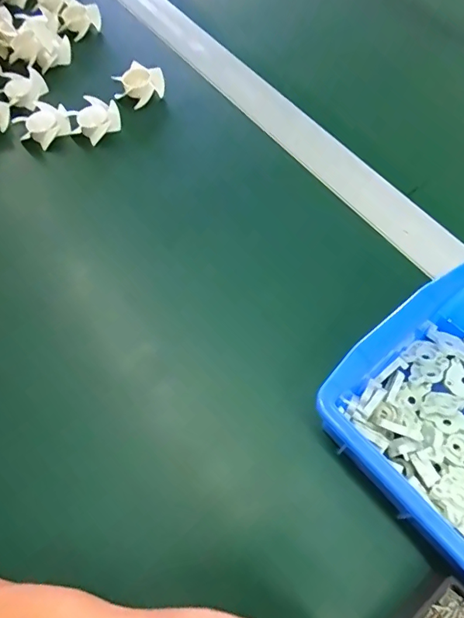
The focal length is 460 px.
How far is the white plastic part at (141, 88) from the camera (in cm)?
42.3
